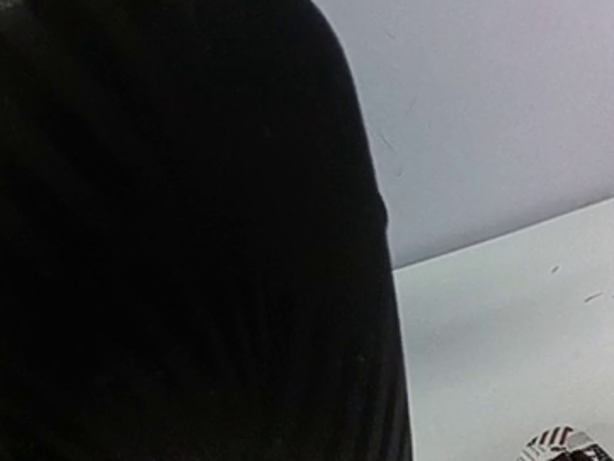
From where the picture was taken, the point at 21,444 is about 6.6cm away.
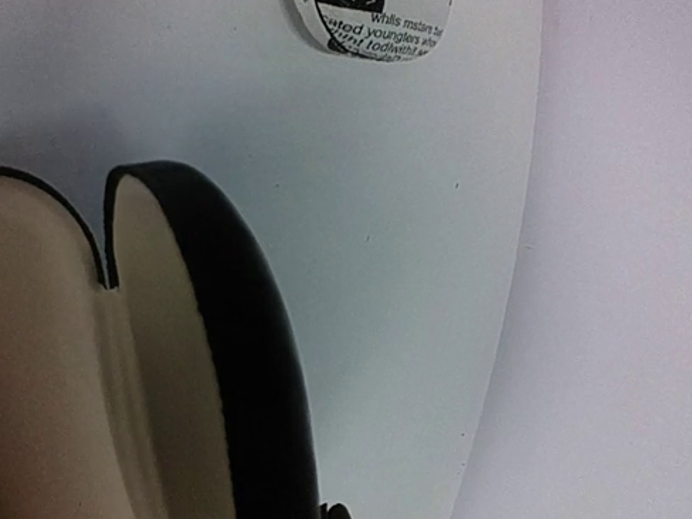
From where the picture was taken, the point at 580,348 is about 47.2cm away.
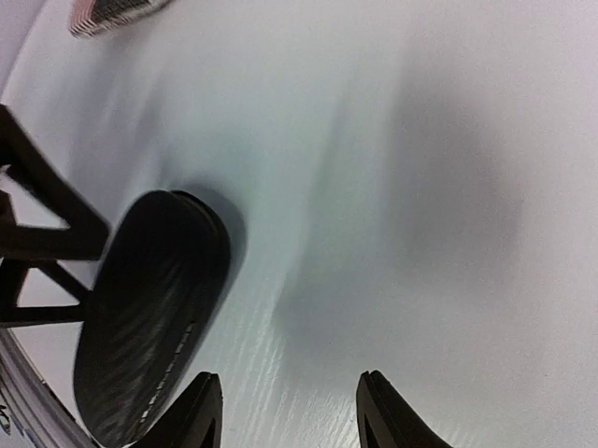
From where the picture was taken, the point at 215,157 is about 16.0cm away.
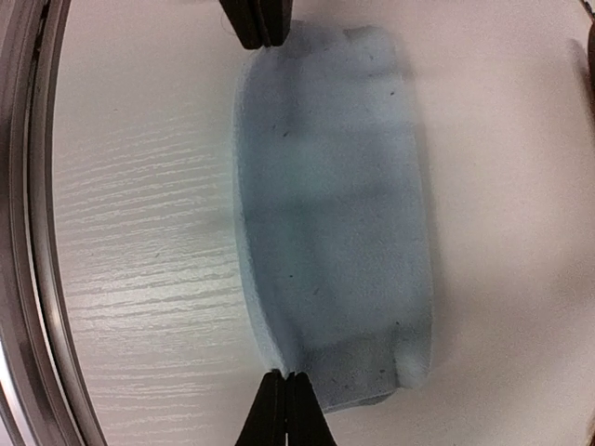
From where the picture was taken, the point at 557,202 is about 11.6cm away.
